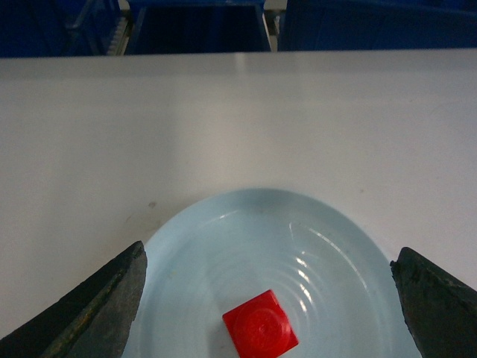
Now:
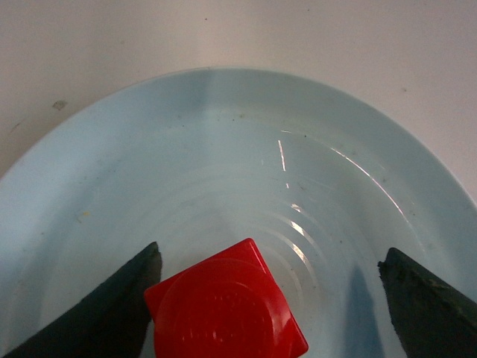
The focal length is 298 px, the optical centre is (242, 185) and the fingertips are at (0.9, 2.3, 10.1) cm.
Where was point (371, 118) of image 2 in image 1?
[338, 214]
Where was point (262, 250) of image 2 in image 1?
[275, 295]
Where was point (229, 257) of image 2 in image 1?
[261, 299]
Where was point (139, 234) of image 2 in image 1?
[204, 286]
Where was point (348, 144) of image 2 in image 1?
[325, 228]
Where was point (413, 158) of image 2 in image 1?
[363, 239]
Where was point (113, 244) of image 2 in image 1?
[190, 292]
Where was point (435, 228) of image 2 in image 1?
[376, 281]
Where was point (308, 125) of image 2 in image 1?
[301, 217]
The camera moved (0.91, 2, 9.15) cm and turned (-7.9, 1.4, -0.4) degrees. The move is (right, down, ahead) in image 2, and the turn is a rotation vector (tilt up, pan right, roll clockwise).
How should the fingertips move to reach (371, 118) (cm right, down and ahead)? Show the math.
In image 1: (338, 214)
Lens distortion: small
Without the rotation = (338, 214) rotated by (7.9, -1.4, 0.4) degrees = (330, 173)
Parallax in y = 173 − 118 = 55 px
Pixels from centre = 173 − 185 = -12 px
Depth = (focal length × move down − pixels from centre × move ahead) / parallax = (298 × 2 − (-12) × 9.15) / 55 = (596 − (-109.8)) / 55 = 705.8 / 55 = 12.8 cm
Right of the camera = (x − centre x) × depth / focal length = (371 − 242) × 12.8 / 298 = 5.5 cm
Down from the camera = (y − centre y) × depth / focal length = (118 − 185) × 12.8 / 298 = -2.9 cm
Offset = (right, down, depth) − fingertips = (5.5, -2.9, 12.8) − (0.9, 2.3, 10.1) = (4.6, -5.2, 2.7) cm
Would the fingertips close on that exact spot? no
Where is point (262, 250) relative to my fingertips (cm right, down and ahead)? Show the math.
In image 1: (275, 295)
Lens distortion: small
Without the rotation = (275, 295) rotated by (7.9, -1.4, 0.4) degrees = (266, 250)
Parallax in x = 266 − 262 = 4 px, too small to triangulate
Estimated depth ≈ 11.4 cm
Right of the camera = (x − centre x) × depth / focal length = (262 − 242) × 11.4 / 298 = 0.8 cm
Down from the camera = (y − centre y) × depth / focal length = (250 − 185) × 11.4 / 298 = 2.5 cm
Offset = (right, down, depth) − fingertips = (0.8, 2.5, 11.4) − (0.9, 2.3, 10.1) = (-0.1, 0.2, 1.3) cm
Would the fingertips close on that exact spot? maybe
